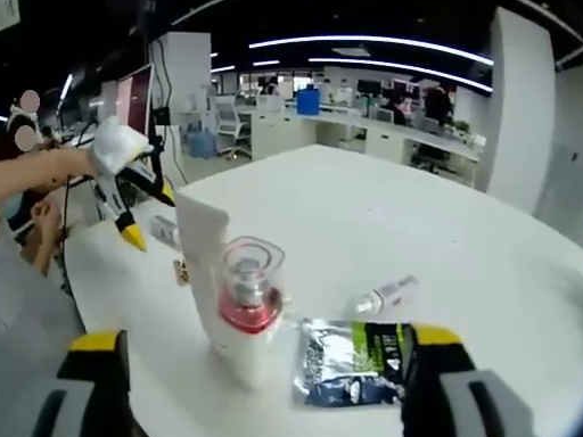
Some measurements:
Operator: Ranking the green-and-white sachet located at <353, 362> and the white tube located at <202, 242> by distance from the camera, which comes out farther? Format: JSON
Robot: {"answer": "green-and-white sachet"}
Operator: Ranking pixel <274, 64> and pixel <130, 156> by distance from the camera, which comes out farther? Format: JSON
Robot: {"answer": "pixel <274, 64>"}
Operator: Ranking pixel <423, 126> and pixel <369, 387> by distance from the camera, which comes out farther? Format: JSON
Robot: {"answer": "pixel <423, 126>"}
